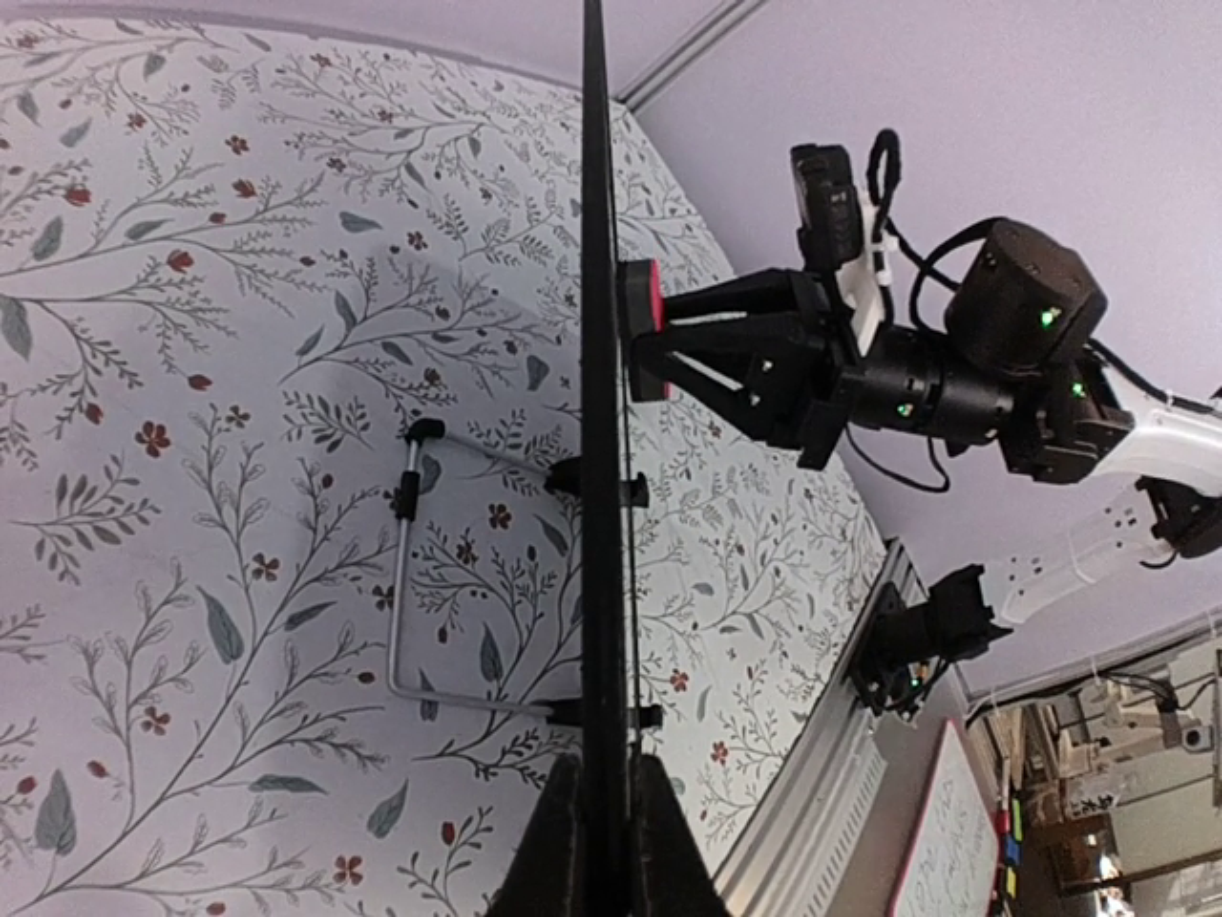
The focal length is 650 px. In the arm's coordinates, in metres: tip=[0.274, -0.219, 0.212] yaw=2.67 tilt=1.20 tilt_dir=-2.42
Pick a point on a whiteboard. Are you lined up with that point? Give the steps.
Whiteboard: pixel (606, 440)
Spot straight below the gripper: (259, 785)
Offset right in the image ≈ -0.017 m (measured in the arm's xy plane; from this camera angle, the point appears right of the landing spot)
Offset up in the image ≈ 0.047 m
Image right, in the arm's axes = (cos(yaw), sin(yaw)) = (cos(2.67), sin(2.67)) = (-0.891, 0.454)
Image up, in the arm's axes = (-sin(yaw), cos(yaw)) = (-0.454, -0.891)
Move = offset right × image right + offset up × image up = -0.017 × (-0.891, 0.454) + 0.047 × (-0.454, -0.891) = (-0.006, -0.050) m
Goal = tip + move = (0.274, -0.219) + (-0.006, -0.050) = (0.268, -0.269) m
Distance to move = √((-0.006)² + (-0.050)²) = 0.050 m
Lined up (within 0.02 m)? 0.050 ≥ 0.02, so no
